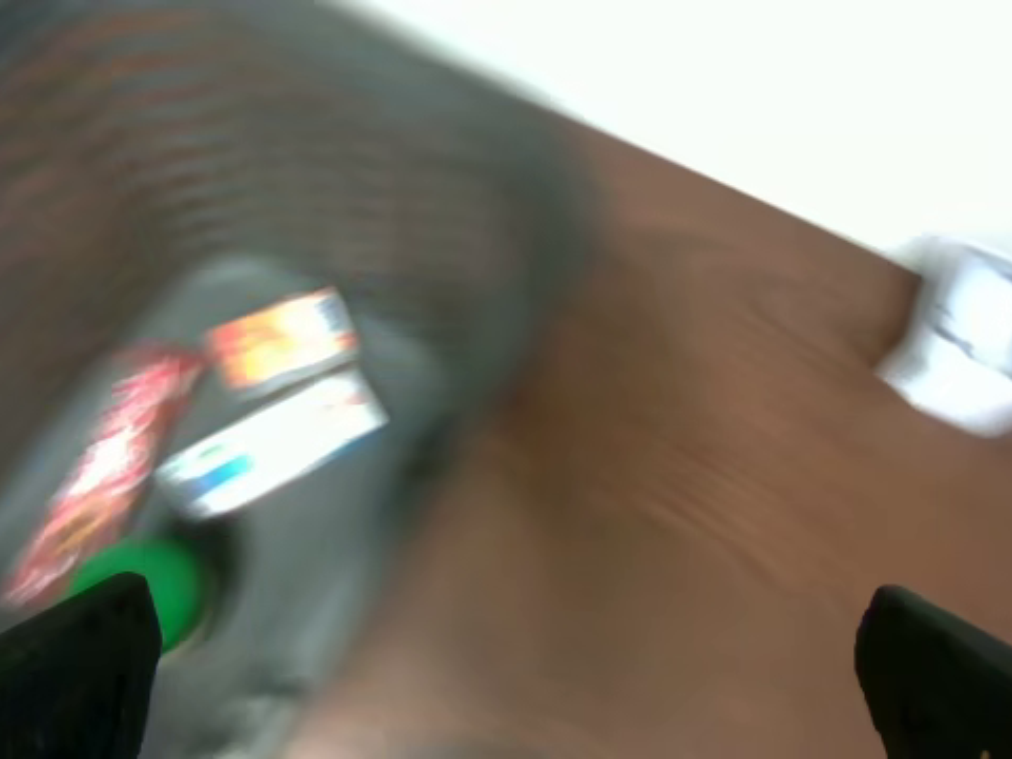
Prompt: Distance of the red packet at column 98, row 496 from the lens? Give it in cm. Number only.
Response: 44.9

Prompt: Is the red packet at column 98, row 496 more than 2cm in width?
Response: Yes

Prompt: What is the true length of the red packet at column 98, row 496, not its size in pixels? Give it in cm. Number only.
Response: 18.4

